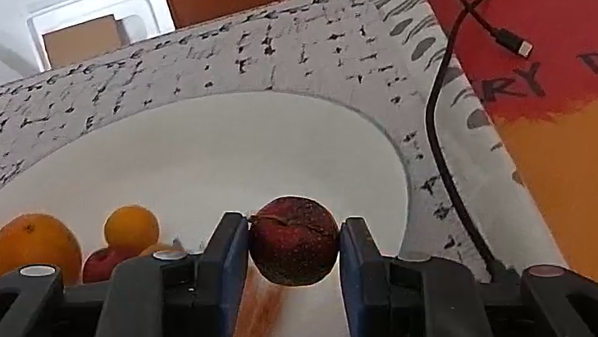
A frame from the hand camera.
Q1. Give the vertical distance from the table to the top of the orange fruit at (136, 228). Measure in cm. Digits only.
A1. 2.8

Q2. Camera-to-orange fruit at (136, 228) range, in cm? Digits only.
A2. 24.6

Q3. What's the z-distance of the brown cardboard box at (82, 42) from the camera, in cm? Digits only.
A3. 173.8

